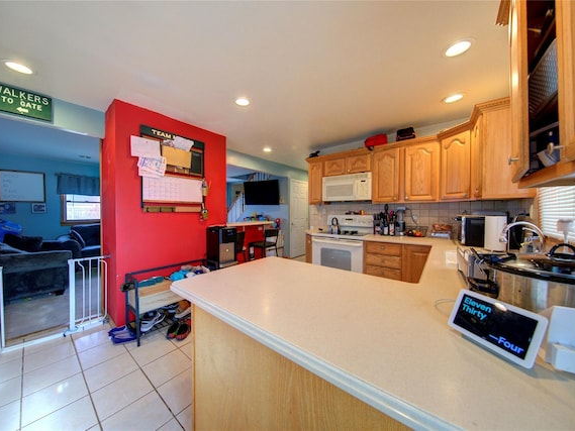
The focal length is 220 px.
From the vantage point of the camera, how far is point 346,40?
1476 mm

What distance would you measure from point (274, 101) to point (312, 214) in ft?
7.58

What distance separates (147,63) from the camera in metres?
1.60

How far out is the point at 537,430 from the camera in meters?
0.37

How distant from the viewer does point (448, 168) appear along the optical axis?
2.64 meters

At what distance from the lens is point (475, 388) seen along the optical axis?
46 cm

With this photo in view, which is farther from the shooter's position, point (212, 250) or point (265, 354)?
point (212, 250)

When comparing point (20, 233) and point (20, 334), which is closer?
point (20, 334)

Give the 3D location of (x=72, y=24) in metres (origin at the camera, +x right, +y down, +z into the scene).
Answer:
(-1.32, -1.17, 1.24)

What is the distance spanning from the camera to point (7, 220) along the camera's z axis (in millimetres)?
4074

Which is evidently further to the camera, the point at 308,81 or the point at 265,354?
the point at 308,81

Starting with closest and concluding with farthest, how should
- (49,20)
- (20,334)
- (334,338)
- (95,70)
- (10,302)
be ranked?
(334,338) < (49,20) < (95,70) < (20,334) < (10,302)

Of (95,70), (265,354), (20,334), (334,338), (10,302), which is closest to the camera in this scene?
(334,338)

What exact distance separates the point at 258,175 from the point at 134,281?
4.82 metres

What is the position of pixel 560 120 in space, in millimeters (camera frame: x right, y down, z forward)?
(729, -255, 621)

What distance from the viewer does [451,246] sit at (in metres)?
2.34

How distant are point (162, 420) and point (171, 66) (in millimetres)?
2486

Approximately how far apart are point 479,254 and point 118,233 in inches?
112

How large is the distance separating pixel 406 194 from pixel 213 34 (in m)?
2.75

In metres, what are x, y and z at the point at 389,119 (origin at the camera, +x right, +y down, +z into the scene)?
(1.26, -1.21, 2.78)

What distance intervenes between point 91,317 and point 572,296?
357 cm

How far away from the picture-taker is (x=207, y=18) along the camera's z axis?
126 cm

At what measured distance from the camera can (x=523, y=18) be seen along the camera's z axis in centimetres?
80
